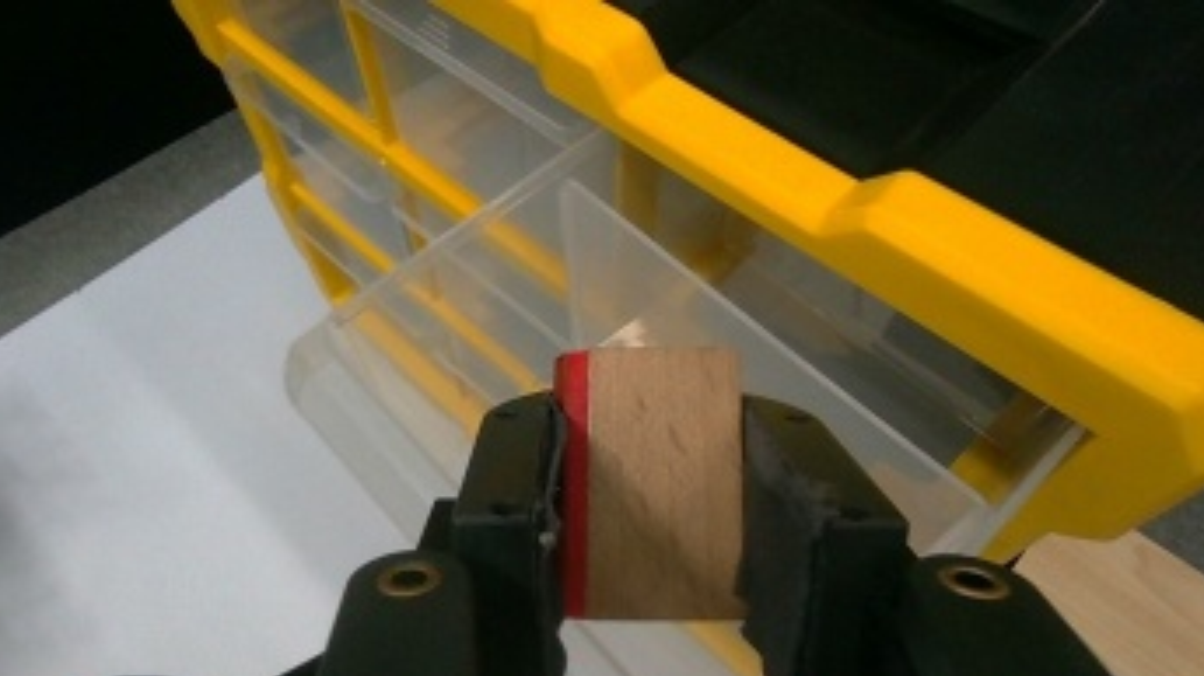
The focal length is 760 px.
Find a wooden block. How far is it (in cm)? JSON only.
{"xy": [649, 397], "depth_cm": 9.6}
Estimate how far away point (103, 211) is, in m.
1.315
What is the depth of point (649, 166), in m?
0.196
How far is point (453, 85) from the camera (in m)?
0.227
